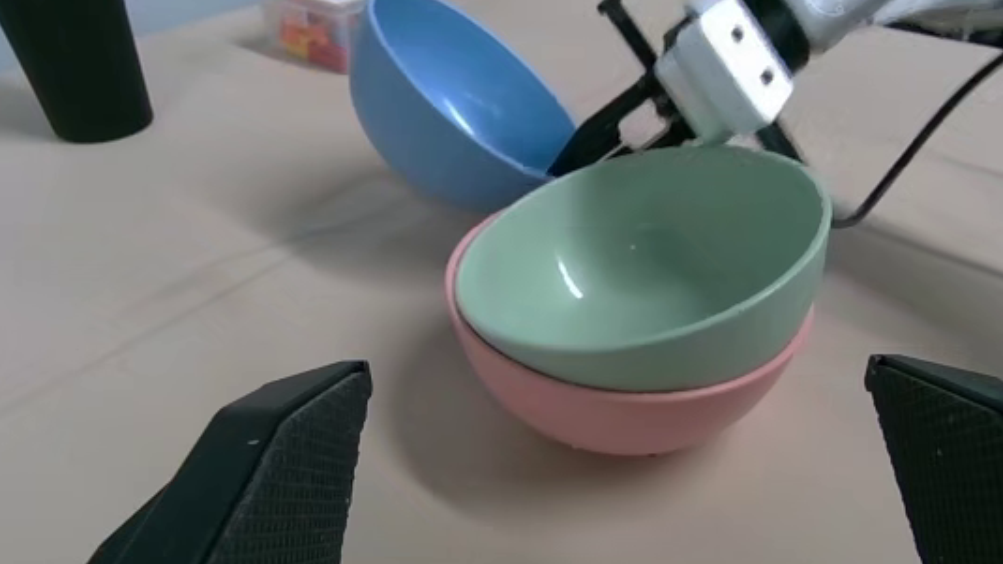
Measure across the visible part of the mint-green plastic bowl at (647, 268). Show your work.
Real size ≈ 12.8 cm
Endpoints: (460, 268), (822, 268)
Size in pixels = 822 - 460 = 362 px
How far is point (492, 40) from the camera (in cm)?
41.5
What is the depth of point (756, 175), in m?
0.29
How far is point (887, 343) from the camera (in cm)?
32.8
